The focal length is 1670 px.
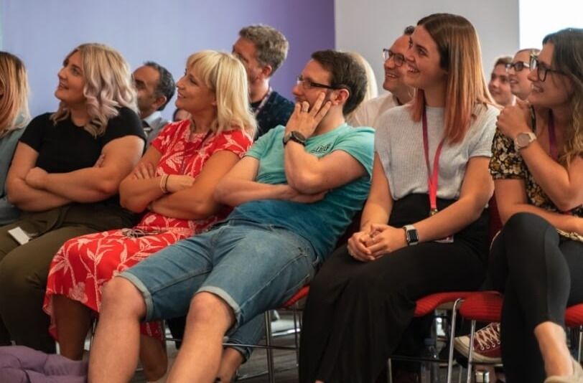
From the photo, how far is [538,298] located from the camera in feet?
14.1

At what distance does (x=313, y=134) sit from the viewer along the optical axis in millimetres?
6125

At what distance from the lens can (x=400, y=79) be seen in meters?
7.18

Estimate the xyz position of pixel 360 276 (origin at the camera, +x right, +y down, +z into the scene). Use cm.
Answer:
(20, 25, 497)

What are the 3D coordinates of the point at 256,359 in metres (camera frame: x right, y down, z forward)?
(-0.17, 0.82, 8.17)

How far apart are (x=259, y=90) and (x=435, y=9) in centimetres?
315

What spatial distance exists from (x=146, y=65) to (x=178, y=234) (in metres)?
3.12

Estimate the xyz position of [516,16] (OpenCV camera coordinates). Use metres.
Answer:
(1.40, -1.09, 10.42)

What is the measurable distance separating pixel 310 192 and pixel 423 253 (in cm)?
71

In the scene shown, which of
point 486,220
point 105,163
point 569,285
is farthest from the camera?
point 105,163

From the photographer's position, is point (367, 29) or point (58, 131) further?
point (367, 29)

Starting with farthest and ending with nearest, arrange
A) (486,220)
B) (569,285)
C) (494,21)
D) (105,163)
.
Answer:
(494,21) → (105,163) → (486,220) → (569,285)

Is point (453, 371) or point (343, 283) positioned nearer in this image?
point (343, 283)

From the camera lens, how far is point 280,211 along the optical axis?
5779mm

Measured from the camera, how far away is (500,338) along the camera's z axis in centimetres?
460

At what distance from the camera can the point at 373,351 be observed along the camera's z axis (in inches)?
191

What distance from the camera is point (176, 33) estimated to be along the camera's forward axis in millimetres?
10390

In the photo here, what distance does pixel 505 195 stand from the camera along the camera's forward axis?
510 cm

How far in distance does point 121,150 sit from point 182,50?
3.80 meters

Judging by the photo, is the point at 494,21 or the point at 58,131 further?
the point at 494,21

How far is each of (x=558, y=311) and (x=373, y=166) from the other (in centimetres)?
152

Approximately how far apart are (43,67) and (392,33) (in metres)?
2.98

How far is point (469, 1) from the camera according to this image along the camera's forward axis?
10.7 m
